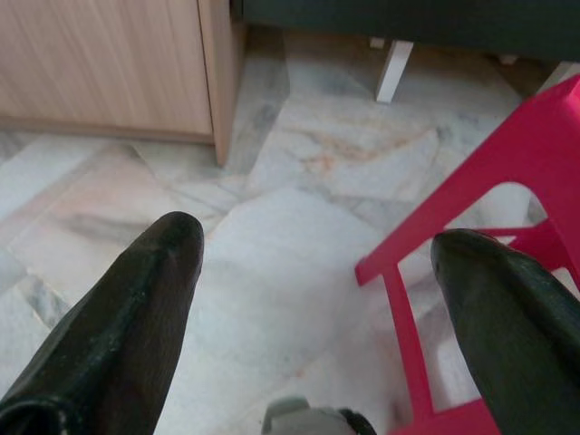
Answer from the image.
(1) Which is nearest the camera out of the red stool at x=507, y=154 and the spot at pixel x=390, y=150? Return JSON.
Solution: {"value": "red stool at x=507, y=154"}
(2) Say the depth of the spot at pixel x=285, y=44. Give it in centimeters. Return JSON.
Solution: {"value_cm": 99.4}
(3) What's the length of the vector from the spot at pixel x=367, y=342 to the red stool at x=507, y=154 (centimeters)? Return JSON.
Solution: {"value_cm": 37.7}
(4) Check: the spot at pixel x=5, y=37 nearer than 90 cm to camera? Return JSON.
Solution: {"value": true}
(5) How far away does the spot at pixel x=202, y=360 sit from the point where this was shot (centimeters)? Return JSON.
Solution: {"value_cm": 55.2}
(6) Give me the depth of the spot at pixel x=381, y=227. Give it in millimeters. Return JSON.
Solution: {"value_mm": 718}
